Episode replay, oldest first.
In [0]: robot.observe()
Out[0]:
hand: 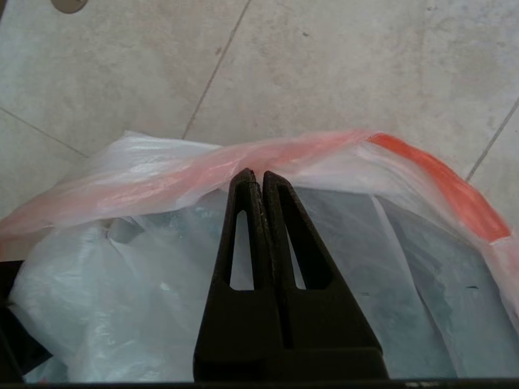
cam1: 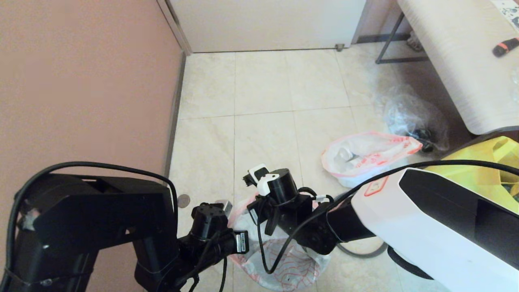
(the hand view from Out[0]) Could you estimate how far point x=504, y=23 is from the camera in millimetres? About 378 millimeters from the camera.
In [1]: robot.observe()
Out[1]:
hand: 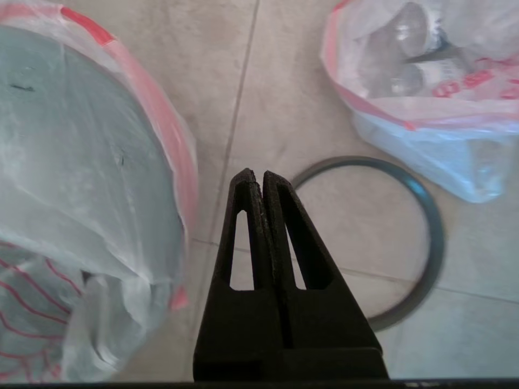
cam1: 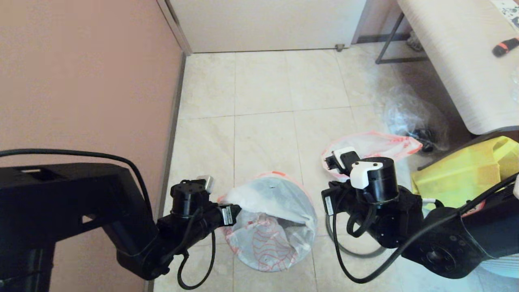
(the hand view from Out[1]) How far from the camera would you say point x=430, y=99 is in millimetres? Maybe 341 millimeters.
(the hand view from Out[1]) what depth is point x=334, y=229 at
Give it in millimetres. 498 millimeters, roughly.
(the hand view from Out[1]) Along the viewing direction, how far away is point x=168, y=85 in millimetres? Around 472 millimeters.
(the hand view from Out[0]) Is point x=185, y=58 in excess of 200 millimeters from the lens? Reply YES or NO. YES
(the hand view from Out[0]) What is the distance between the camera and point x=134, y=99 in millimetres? The camera is 434 millimeters from point x=134, y=99.
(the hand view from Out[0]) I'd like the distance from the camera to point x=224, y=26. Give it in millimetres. I'd estimate 414 millimeters.
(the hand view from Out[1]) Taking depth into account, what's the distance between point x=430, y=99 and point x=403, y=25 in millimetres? 140 millimeters
